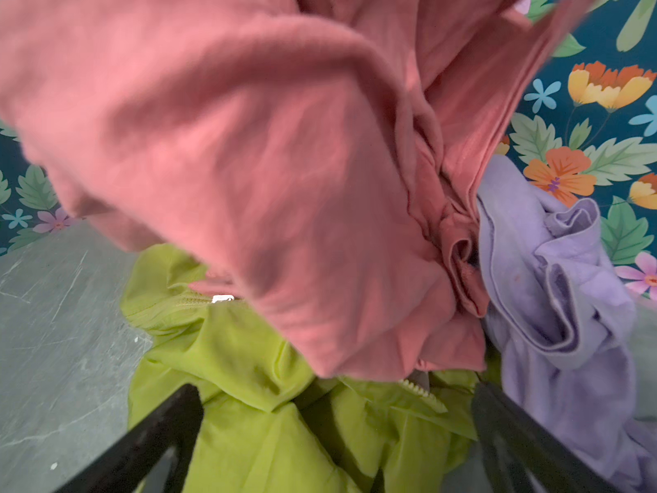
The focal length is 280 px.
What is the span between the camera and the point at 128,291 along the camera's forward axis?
302 millimetres

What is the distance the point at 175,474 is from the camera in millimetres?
87

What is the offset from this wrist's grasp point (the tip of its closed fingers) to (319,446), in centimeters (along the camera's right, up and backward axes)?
(-0.7, -7.4, -8.8)

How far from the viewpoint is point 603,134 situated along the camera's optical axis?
0.893 feet

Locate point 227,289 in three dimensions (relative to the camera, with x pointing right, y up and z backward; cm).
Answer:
(-9.3, -3.7, -26.0)

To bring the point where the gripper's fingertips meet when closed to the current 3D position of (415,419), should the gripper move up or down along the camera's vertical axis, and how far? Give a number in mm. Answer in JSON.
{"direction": "down", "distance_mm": 63}

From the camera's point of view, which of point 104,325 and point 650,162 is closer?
point 650,162

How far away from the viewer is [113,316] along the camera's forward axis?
0.34m

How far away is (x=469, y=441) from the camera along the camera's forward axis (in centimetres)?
21.4

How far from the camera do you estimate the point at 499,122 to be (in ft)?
0.46

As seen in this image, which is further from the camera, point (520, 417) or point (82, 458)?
point (82, 458)

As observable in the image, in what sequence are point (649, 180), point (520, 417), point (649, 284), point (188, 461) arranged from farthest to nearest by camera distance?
1. point (649, 284)
2. point (649, 180)
3. point (188, 461)
4. point (520, 417)

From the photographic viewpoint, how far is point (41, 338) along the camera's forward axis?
322mm

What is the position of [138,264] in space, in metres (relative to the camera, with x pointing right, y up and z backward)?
(-0.220, -0.019, -0.326)

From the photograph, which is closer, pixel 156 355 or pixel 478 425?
pixel 478 425

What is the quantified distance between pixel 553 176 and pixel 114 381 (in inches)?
20.51

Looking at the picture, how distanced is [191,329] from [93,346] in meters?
0.15

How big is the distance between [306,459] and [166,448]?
0.12m

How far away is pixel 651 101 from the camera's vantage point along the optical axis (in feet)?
0.78

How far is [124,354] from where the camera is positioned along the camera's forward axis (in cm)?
29.9

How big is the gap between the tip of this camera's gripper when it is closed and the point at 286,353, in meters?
0.11

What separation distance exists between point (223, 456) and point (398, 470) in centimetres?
11.2

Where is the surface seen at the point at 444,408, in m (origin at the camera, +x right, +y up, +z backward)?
(0.069, -0.090, -0.165)

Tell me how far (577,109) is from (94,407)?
0.55 metres

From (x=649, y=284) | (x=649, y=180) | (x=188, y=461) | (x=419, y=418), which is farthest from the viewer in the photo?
(x=649, y=284)

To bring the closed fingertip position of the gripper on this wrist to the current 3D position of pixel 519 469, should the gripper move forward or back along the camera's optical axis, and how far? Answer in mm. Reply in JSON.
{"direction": "back", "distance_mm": 24}

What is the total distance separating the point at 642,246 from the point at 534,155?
0.469 feet
